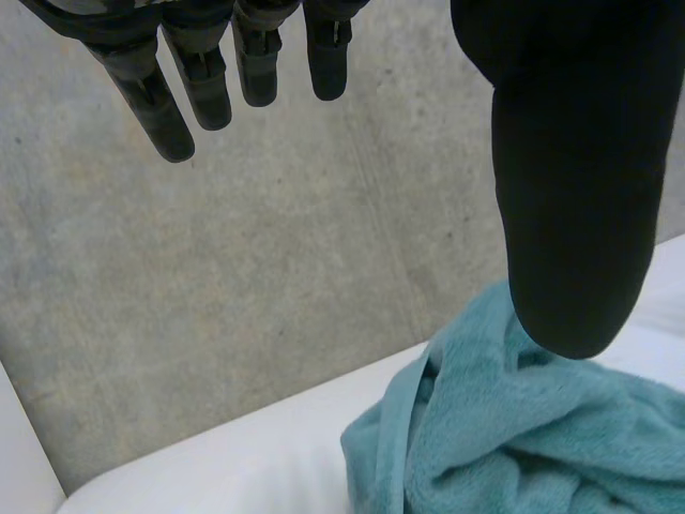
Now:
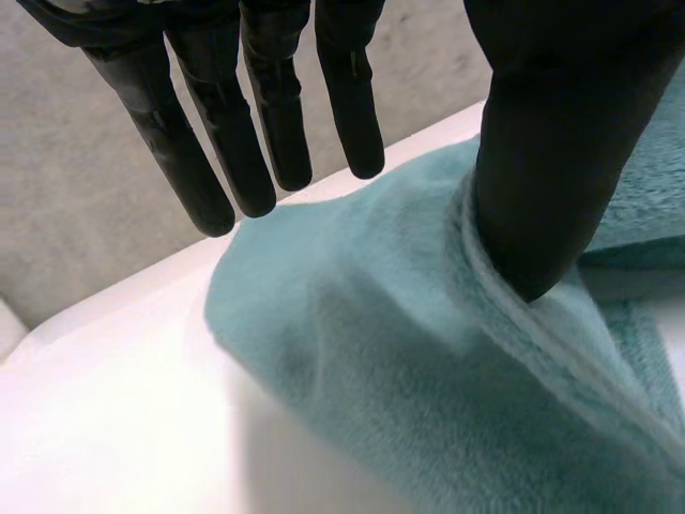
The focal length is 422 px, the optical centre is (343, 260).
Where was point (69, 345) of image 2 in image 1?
out of view
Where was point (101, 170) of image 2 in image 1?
[168, 341]
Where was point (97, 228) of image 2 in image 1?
[153, 394]
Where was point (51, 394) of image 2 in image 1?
out of view
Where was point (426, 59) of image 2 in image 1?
[484, 255]
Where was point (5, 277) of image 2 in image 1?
[58, 435]
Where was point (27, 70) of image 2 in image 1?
[125, 252]
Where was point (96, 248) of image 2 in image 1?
[148, 413]
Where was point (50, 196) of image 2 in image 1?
[118, 361]
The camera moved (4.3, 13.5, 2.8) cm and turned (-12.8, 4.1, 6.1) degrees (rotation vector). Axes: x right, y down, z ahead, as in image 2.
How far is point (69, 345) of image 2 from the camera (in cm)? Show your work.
Same point in image 1: out of view, so can't triangulate
Estimated depth ≈ 43.6 cm
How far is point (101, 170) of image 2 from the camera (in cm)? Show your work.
Same point in image 1: (168, 341)
Lens distortion: small
Without the rotation = (168, 341) rotated by (12.8, -4.1, -6.1) degrees = (141, 267)
Disparity in y = 267 - 170 = 97 px
Pixels from centre = 267 - 260 = 7 px
Depth = (focal length · move down - pixels from centre · move ahead) / disparity = (422 · 13.5 - 7 · 2.8) / 97 = (5697 - 19.6) / 97 = 5677.4 / 97 = 58.5 cm
